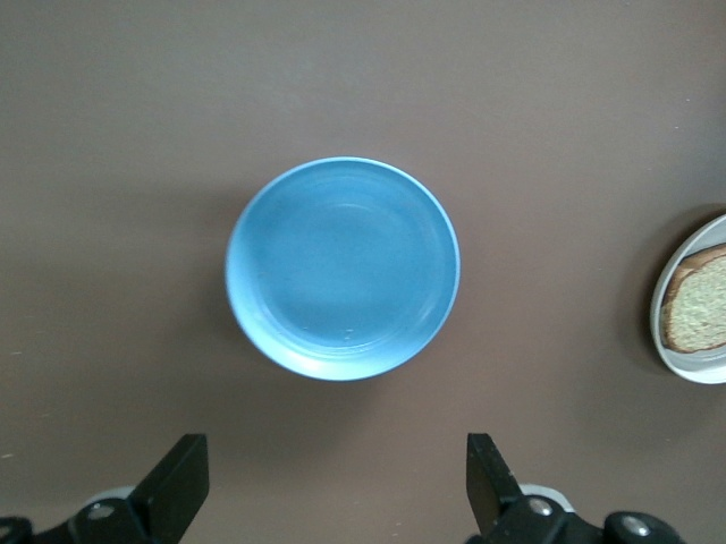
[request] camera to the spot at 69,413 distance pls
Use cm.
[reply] About 39.7 centimetres.
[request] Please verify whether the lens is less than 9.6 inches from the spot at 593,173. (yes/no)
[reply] no
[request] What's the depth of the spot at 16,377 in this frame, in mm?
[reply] Estimated at 380 millimetres.
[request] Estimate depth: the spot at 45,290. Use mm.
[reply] That's 363 millimetres.
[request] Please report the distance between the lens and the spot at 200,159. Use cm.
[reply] It's roughly 35.2 centimetres from the lens.
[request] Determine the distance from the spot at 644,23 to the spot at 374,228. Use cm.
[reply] ~29.2 centimetres
